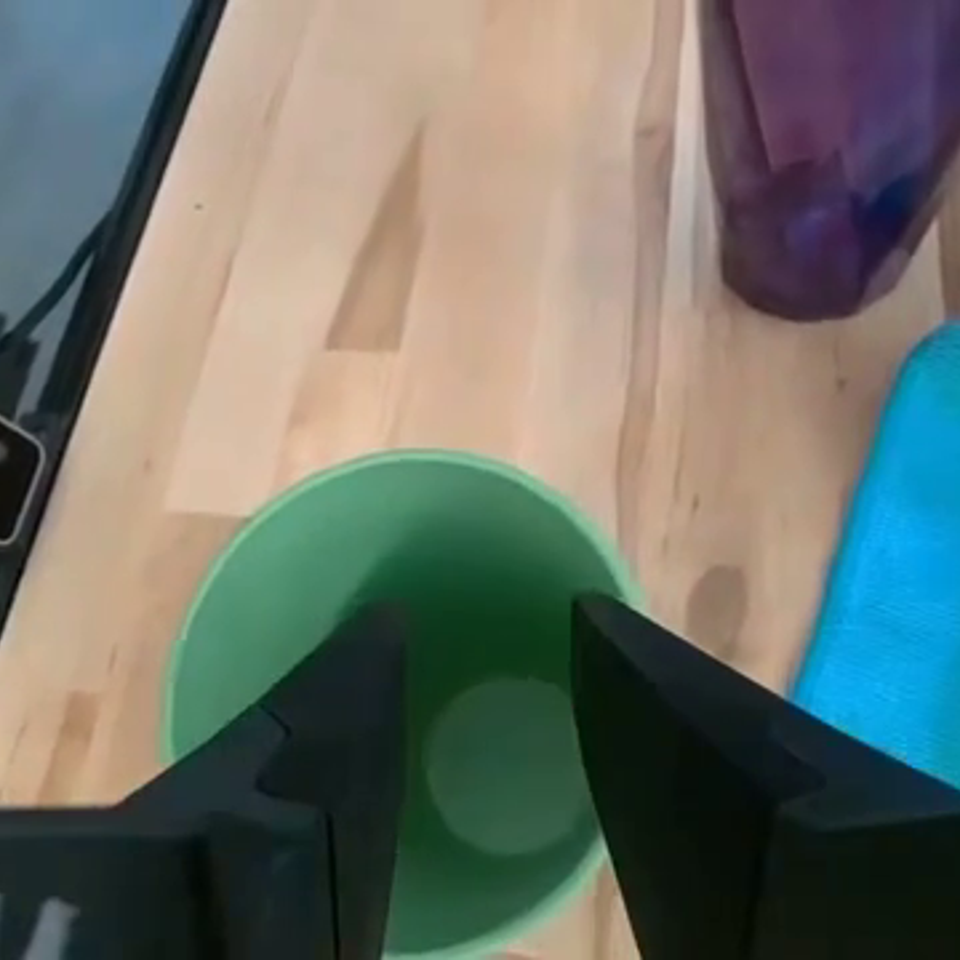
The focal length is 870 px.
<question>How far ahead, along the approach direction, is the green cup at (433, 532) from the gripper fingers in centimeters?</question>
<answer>approx. 7.2 centimeters</answer>
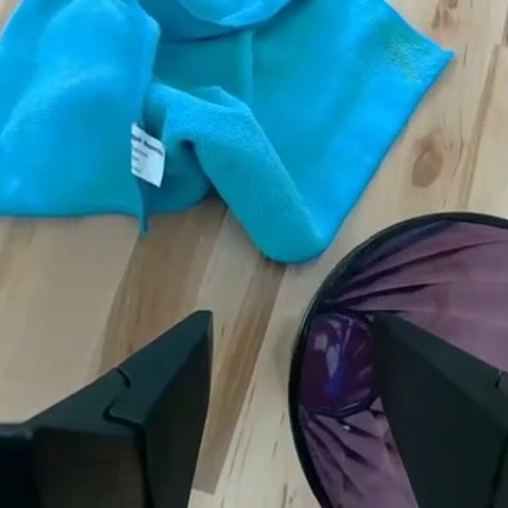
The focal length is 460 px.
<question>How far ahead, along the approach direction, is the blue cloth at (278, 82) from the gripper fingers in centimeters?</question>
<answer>approx. 20.6 centimeters</answer>
